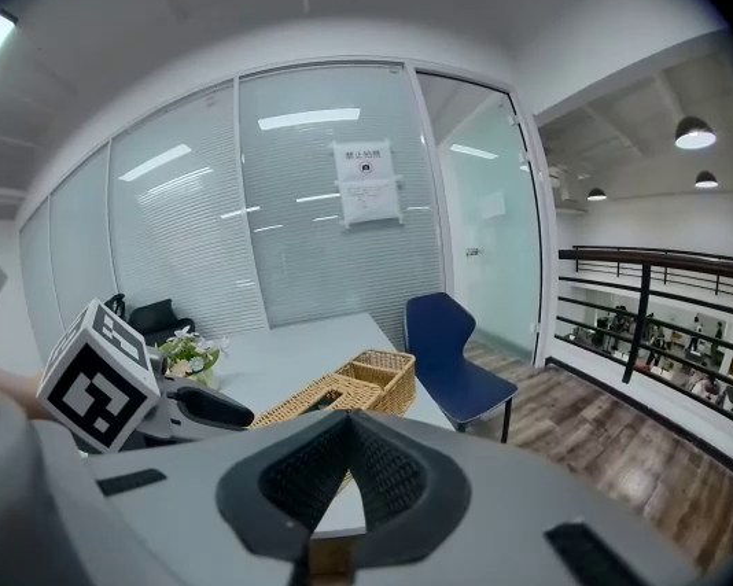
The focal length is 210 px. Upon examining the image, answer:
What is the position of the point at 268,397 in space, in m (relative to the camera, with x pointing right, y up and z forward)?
(-0.247, -0.264, 0.452)

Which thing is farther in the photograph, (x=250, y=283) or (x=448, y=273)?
(x=448, y=273)

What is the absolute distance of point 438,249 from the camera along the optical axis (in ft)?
3.97

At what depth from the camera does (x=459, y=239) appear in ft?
7.22

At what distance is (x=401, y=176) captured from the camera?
1.11m

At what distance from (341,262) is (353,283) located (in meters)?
0.13

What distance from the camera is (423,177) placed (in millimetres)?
1140

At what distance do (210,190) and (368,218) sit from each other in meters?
0.91

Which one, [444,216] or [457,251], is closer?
[444,216]

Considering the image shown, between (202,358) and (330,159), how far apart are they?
3.650ft

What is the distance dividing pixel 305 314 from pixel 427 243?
812 millimetres

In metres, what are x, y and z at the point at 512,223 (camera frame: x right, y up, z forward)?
(1.283, 0.626, 1.612)

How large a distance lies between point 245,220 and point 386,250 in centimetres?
78.8

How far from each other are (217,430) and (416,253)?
46.75 inches

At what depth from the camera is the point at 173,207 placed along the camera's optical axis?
886 millimetres

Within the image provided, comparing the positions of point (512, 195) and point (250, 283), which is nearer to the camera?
point (250, 283)

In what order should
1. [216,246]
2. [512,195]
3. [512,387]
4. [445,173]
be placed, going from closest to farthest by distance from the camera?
[512,387], [216,246], [512,195], [445,173]

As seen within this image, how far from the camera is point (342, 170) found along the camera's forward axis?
104.9cm

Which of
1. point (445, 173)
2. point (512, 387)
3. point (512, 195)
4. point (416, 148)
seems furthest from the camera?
point (445, 173)

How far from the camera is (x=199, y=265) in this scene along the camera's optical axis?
3.151 ft

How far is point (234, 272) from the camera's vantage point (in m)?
1.00

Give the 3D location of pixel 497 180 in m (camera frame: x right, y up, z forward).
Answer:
(1.193, 1.028, 1.632)

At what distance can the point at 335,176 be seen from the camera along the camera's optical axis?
1.05 meters
